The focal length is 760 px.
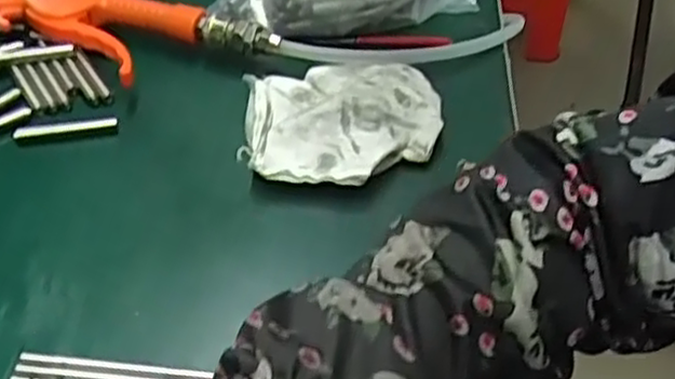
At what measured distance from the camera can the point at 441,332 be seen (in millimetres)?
254

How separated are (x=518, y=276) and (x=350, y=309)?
59 millimetres

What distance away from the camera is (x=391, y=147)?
0.424 m

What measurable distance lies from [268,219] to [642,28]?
186.6 cm

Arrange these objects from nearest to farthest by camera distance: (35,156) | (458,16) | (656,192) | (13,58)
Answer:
1. (656,192)
2. (35,156)
3. (13,58)
4. (458,16)

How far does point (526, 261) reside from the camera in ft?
0.867

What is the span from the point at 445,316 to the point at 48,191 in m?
0.251

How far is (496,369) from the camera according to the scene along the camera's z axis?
26.3 cm

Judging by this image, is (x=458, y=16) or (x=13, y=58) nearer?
(x=13, y=58)

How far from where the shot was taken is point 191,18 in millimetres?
485

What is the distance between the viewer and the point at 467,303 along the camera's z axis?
0.837 feet

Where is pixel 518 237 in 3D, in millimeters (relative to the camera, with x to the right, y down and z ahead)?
(63, 17, 267)

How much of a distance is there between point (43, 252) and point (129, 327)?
6.7cm

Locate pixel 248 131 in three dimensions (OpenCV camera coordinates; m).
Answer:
(-0.051, -0.033, 0.436)

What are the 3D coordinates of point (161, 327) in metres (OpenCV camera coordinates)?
(-0.082, 0.065, 0.351)

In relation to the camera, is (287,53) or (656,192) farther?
(287,53)

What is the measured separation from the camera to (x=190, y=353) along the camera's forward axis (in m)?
0.341

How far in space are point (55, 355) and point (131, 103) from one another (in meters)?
0.182

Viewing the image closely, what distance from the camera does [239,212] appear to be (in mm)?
408

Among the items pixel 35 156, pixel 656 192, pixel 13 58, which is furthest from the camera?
pixel 13 58

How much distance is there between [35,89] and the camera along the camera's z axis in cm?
46.3

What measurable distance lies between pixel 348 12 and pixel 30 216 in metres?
0.237

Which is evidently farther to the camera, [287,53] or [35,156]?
[287,53]
